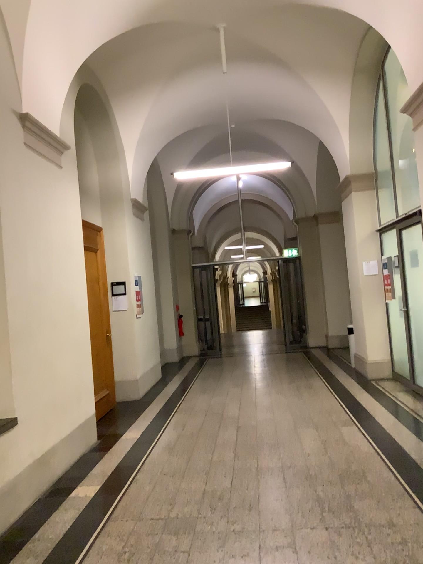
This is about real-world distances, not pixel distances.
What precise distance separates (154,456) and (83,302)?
1.70 m

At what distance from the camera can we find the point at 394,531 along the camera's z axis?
2721mm

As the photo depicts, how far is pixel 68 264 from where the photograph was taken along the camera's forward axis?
179 inches

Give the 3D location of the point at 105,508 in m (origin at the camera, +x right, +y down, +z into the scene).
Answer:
(-0.73, 1.63, 3.30)

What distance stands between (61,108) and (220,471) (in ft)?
11.8

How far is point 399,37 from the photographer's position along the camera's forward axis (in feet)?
13.6

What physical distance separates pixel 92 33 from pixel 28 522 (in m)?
4.39

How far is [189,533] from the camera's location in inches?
113

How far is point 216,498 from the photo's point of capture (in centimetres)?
333

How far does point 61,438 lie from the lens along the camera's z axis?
4098mm

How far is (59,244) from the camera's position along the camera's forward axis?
14.3 feet

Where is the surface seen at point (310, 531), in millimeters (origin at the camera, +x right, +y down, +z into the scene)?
(591, 1505, 2783)

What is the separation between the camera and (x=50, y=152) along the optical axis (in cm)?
434

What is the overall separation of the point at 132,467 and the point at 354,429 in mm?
2147

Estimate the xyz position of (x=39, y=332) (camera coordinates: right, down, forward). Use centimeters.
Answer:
(-138, 46, 381)

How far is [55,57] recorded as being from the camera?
14.1ft

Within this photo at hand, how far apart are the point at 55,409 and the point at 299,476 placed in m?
2.07
